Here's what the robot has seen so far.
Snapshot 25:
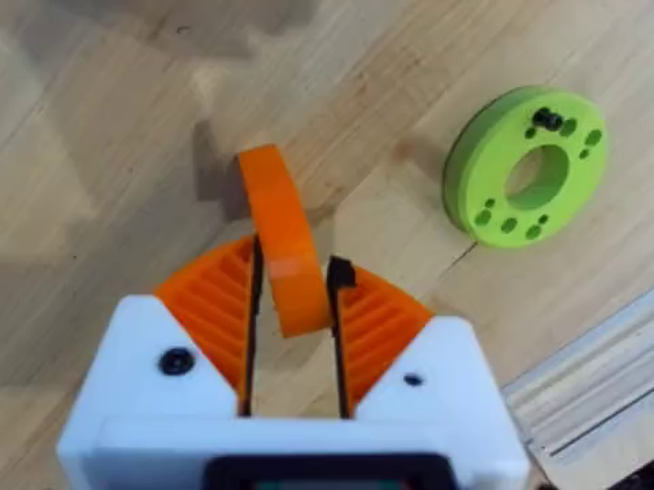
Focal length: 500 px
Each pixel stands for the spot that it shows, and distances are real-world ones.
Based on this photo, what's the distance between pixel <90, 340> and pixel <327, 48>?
0.190 meters

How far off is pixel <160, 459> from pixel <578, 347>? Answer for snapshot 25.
0.355 meters

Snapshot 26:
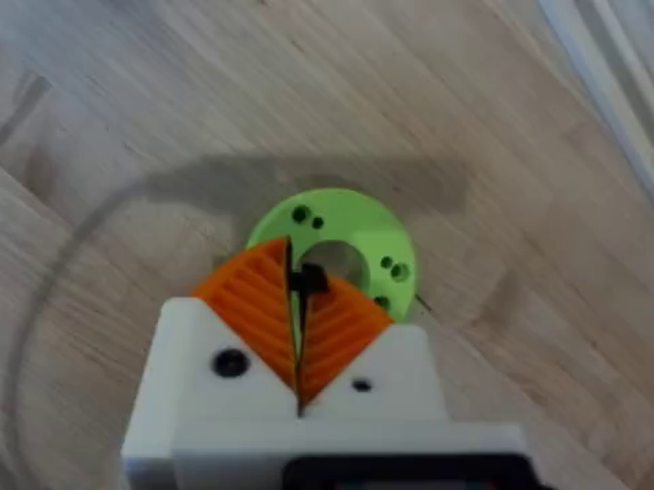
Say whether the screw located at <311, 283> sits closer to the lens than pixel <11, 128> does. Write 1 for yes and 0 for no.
1

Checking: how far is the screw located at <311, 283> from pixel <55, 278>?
0.140 meters

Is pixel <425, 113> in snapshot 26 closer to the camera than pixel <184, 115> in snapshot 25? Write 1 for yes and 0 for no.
0

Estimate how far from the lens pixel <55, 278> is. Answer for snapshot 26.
0.237 meters

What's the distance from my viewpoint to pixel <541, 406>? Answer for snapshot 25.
0.388 meters

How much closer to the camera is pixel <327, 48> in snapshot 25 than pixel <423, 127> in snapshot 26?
0.047 meters

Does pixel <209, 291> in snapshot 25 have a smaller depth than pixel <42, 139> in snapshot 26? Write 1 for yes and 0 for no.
1

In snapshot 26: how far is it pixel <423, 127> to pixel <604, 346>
0.166 meters

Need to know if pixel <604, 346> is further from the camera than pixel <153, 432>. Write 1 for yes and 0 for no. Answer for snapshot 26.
1

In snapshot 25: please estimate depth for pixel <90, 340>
0.256 meters

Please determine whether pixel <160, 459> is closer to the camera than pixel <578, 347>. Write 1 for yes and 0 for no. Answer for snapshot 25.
1

